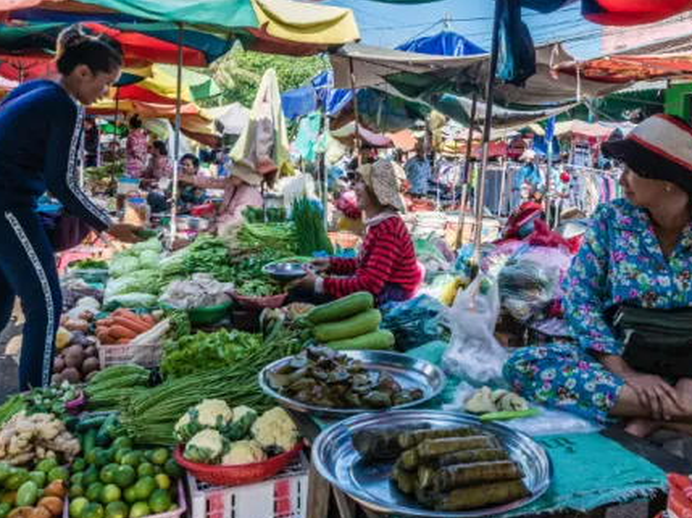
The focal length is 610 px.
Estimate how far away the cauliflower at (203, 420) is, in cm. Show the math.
Endpoints: (174, 428), (232, 408)
Actual size ≈ 26.3 cm
Size in the image = √((232 − 174)² + (428 − 408)²) = 61 px
Depth = focal length × actual size ÷ size in the image = 610 × 26.3 ÷ 61 = 263.0 cm
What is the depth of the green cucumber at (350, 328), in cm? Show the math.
Endpoints: (315, 337), (381, 317)
Actual size ≈ 37.1 cm
Size in the image = √((381 − 315)² + (337 − 317)²) = 69 px
Depth = focal length × actual size ÷ size in the image = 610 × 37.1 ÷ 69 = 328.0 cm
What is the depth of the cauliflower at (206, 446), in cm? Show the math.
Endpoints: (184, 446), (225, 446)
Actual size ≈ 16.4 cm
Size in the image = 225 − 184 = 41 px
Depth = focal length × actual size ÷ size in the image = 610 × 16.4 ÷ 41 = 244.0 cm
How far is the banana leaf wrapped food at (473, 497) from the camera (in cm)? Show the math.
Endpoints: (423, 504), (527, 488)
Actual size ≈ 28.0 cm
Size in the image = √((527 − 423)² + (504 − 488)²) = 105 px
Depth = focal length × actual size ÷ size in the image = 610 × 28.0 ÷ 105 = 162.7 cm
